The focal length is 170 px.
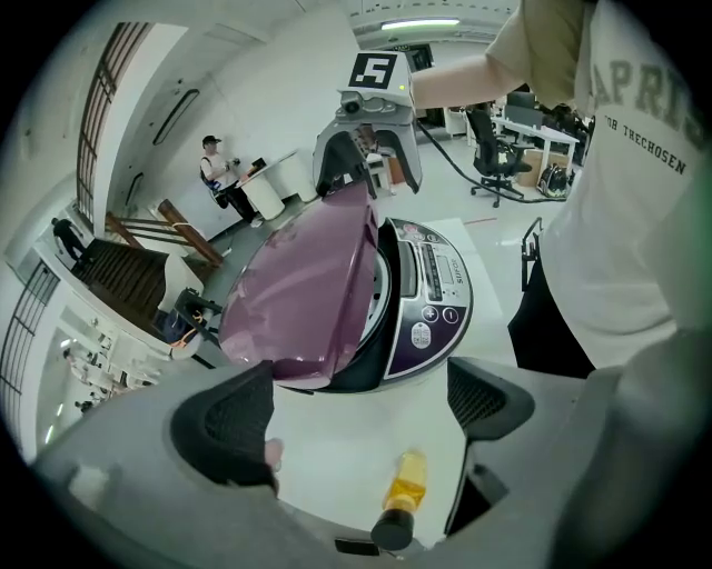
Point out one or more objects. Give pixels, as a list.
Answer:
- lid [305,295]

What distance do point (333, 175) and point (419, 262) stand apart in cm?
17.4

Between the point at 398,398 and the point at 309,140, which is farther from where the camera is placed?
the point at 309,140

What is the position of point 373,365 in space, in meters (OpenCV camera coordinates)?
(0.014, 0.082, 0.150)

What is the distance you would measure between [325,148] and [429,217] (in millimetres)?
1809

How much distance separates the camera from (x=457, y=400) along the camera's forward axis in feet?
0.21

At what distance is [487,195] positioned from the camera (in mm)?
1608

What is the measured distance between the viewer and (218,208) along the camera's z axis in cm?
265.0

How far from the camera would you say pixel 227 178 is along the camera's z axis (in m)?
2.07

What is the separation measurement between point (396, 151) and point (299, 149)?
108.20 inches

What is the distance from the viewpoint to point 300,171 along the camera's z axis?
2068 millimetres

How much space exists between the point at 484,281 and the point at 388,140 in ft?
1.19

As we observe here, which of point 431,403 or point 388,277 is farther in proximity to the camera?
point 431,403

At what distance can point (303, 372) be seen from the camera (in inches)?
3.07

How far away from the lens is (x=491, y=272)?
115.4cm

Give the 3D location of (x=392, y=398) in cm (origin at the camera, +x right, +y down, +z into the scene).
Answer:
(6.3, 22.4, 27.5)

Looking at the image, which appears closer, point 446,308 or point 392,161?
point 446,308

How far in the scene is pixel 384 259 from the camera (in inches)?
9.06
